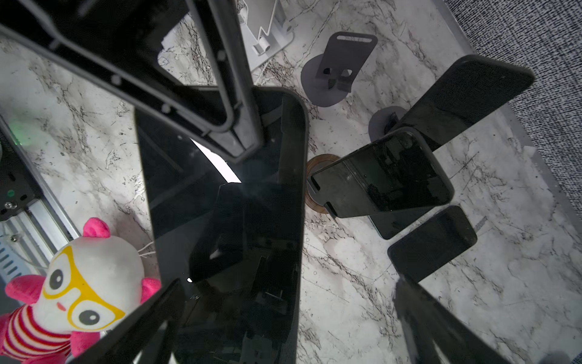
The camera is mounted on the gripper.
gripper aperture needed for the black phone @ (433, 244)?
0.073 metres

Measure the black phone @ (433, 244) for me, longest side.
0.146 metres

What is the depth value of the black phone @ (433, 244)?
0.345 metres

